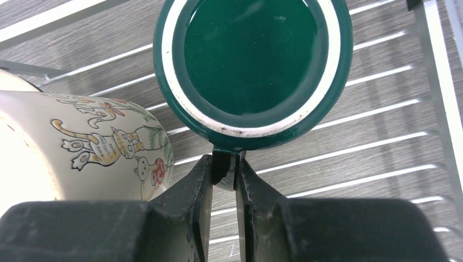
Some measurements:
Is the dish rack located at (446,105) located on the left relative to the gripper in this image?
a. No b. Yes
a.
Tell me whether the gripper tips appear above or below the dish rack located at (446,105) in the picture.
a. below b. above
a.
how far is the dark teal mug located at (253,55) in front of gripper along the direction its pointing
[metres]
0.014 m.
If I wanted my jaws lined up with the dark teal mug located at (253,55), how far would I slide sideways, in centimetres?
Right 1.4 cm.
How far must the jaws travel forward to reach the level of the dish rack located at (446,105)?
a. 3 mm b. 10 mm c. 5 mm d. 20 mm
d.
